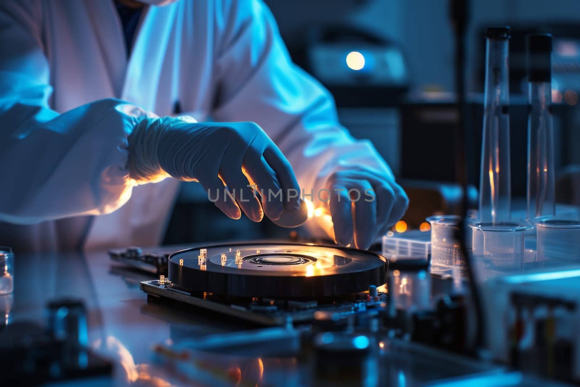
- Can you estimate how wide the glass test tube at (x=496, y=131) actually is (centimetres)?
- 3 centimetres
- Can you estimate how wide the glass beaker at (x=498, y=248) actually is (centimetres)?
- 7 centimetres
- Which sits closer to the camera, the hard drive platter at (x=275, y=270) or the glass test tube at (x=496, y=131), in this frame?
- the hard drive platter
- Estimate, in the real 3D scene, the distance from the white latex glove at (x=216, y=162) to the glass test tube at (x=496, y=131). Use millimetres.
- 303 millimetres
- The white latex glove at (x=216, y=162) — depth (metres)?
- 0.99 metres
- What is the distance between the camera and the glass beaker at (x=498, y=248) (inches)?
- 37 inches
